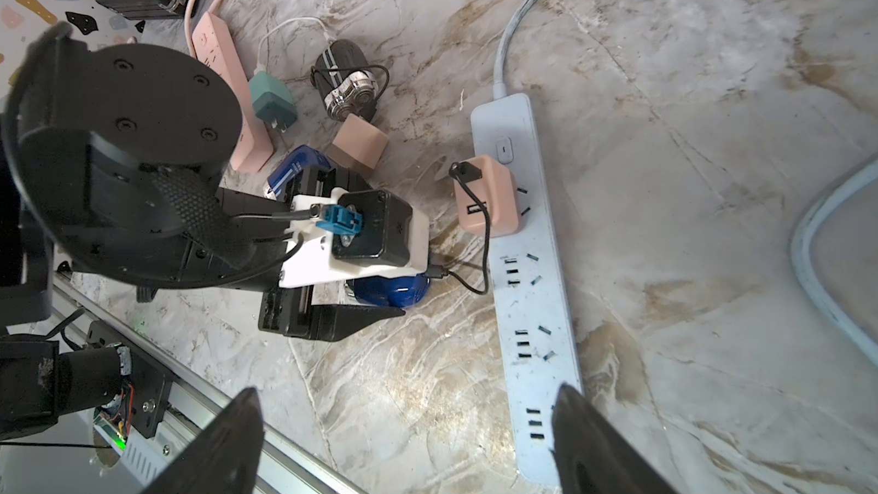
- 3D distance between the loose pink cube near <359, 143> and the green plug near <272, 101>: 11.8 cm
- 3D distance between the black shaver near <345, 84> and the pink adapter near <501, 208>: 19.5 cm
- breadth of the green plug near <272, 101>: 4.5 cm
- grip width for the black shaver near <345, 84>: 5.4 cm
